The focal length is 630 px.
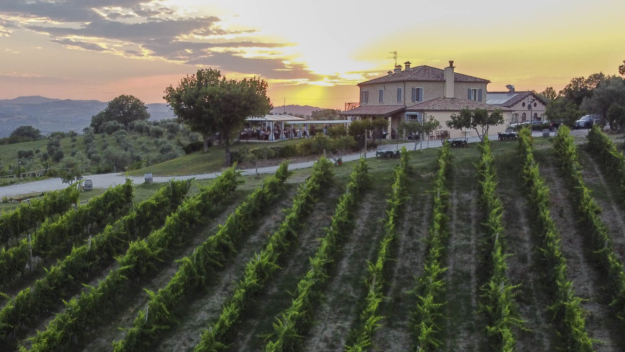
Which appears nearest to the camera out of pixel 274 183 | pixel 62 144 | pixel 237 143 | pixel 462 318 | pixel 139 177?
pixel 462 318

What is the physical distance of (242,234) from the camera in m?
25.0

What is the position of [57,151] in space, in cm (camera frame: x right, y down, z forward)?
(-2732, -258, 6798)

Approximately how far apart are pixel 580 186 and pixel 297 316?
48.7 feet

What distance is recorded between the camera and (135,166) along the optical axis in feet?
163

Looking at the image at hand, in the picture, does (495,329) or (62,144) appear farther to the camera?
(62,144)

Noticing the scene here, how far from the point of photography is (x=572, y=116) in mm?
42452

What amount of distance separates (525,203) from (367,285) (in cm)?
1050

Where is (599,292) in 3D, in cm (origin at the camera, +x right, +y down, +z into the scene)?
(934, 378, 2016)

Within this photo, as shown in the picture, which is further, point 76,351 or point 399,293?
point 399,293

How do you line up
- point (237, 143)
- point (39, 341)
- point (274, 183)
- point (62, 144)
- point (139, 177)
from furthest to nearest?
1. point (62, 144)
2. point (237, 143)
3. point (139, 177)
4. point (274, 183)
5. point (39, 341)

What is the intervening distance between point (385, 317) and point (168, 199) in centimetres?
1187

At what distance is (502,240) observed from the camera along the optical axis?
22.8 meters

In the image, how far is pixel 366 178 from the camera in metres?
30.1

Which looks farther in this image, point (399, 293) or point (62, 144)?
point (62, 144)

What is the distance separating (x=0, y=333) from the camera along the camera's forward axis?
669 inches

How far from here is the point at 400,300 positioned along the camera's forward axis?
2042 centimetres

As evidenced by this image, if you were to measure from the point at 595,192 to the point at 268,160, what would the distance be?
20619 millimetres

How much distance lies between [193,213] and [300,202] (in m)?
4.41

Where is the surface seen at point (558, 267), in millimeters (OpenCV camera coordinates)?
(7834, 2914, 19765)

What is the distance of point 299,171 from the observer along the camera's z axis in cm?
3496

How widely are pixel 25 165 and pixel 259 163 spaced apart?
3071 cm

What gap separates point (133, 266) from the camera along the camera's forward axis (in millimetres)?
20916
